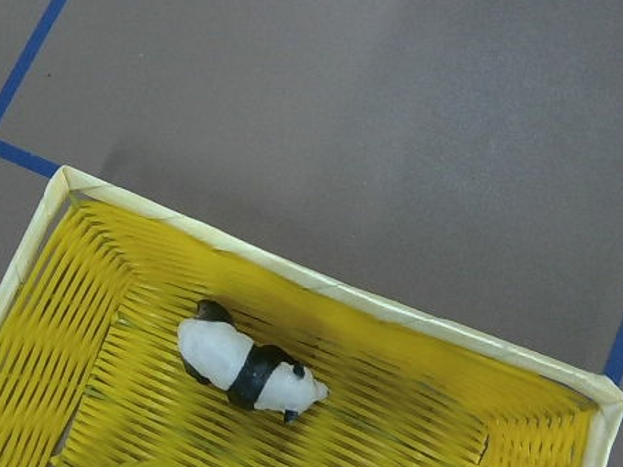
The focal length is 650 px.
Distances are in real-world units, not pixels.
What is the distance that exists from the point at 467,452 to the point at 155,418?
0.170 metres

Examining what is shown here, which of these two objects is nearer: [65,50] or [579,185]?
[579,185]

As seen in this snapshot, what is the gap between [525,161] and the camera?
39.1cm

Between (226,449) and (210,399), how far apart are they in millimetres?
28

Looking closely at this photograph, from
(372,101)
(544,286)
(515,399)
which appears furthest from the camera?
(372,101)

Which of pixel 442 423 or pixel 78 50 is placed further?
pixel 78 50

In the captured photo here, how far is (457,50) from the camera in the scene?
1.344 ft

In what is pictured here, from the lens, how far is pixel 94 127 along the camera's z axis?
16.23 inches

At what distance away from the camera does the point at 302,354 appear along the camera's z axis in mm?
366

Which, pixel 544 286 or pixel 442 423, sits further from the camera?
pixel 544 286

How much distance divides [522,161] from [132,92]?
0.798 ft

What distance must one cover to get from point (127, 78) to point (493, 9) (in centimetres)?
23.3

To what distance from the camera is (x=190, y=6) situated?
0.429 m

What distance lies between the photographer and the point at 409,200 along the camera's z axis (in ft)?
1.276

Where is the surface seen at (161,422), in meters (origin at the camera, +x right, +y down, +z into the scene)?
(-0.084, 0.106, 0.360)

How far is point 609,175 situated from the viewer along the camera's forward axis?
1.264ft

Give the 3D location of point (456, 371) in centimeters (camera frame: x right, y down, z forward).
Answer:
(7.1, 6.7, 32.3)

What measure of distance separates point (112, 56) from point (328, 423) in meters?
0.268

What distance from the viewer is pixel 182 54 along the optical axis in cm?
42.1

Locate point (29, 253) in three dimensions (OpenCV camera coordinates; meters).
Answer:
(-0.144, 0.010, 0.326)

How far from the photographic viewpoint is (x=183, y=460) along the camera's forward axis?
0.357m

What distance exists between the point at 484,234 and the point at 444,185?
37mm

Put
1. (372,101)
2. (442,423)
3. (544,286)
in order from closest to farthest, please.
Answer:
(442,423) → (544,286) → (372,101)
